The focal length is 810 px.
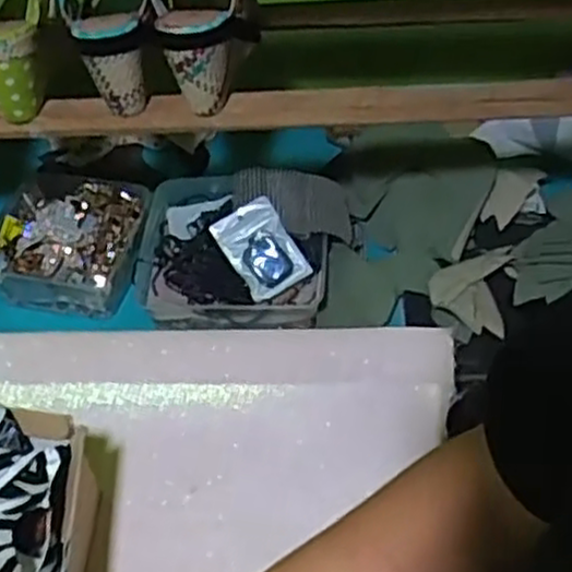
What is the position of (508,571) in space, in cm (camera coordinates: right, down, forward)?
(10.1, 13.0, 37.6)

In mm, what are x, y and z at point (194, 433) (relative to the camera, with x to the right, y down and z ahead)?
(-73, 118, 646)

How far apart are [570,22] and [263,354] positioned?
49.0cm

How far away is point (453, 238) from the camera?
95.3cm

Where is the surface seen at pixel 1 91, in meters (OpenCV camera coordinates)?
(-0.243, -0.167, 0.684)

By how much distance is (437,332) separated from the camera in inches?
27.13

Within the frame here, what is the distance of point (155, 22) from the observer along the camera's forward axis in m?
0.656

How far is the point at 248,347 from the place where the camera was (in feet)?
2.243

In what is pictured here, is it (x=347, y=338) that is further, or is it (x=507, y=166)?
(x=507, y=166)

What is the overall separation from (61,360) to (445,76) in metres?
0.623

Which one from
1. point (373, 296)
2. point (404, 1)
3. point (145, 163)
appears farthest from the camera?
point (145, 163)

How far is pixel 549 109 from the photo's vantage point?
28.02 inches

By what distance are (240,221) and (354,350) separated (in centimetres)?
22.6

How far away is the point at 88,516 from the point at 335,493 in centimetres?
18.8

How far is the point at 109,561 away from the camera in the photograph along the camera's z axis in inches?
23.69

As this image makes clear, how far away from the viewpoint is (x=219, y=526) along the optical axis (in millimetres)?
616

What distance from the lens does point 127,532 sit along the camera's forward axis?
61.2 cm

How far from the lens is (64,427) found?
21.79 inches

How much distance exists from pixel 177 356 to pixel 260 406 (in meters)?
0.085

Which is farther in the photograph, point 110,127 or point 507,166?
point 507,166

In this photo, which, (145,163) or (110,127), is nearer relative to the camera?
(110,127)

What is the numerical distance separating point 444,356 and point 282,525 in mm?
194

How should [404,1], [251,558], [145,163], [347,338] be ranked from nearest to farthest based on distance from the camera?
[251,558], [347,338], [404,1], [145,163]
